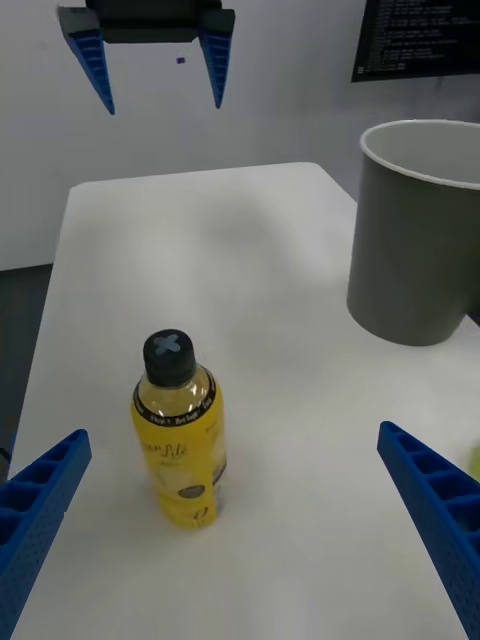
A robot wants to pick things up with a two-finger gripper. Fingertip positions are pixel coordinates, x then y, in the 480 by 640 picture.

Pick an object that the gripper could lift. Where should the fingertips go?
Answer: [[109, 395], [236, 380]]

